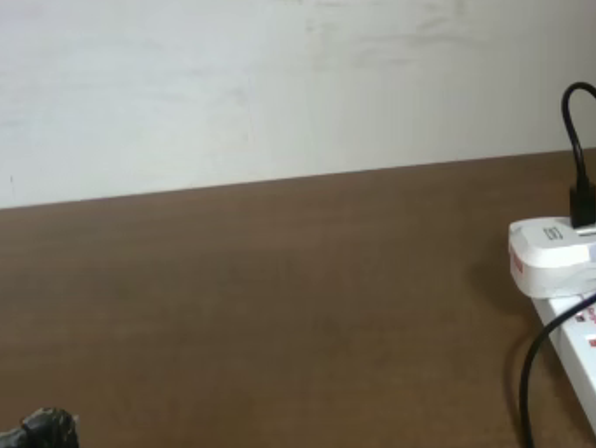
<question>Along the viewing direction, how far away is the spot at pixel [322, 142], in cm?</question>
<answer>About 61.0 cm.</answer>
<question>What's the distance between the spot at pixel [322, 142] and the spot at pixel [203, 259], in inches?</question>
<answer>About 7.6 in.</answer>
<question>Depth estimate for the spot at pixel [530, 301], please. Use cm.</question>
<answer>About 38.1 cm.</answer>
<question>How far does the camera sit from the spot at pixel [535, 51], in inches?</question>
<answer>About 21.7 in.</answer>
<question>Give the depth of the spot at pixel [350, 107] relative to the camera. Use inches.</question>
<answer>About 23.3 in.</answer>
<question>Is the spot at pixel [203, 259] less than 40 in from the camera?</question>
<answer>Yes.</answer>
